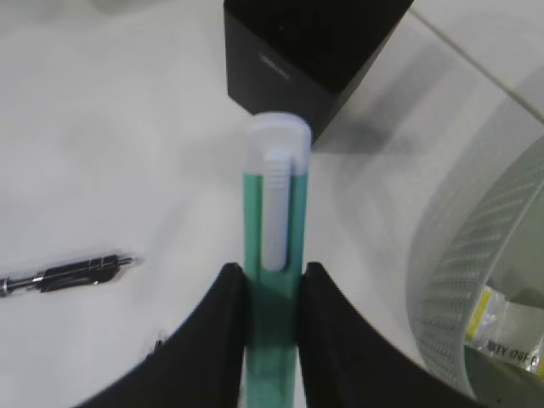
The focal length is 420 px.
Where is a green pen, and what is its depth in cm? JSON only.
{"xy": [280, 136], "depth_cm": 9.4}
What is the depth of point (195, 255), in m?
0.282
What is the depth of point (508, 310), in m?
0.276
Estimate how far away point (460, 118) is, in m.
0.314
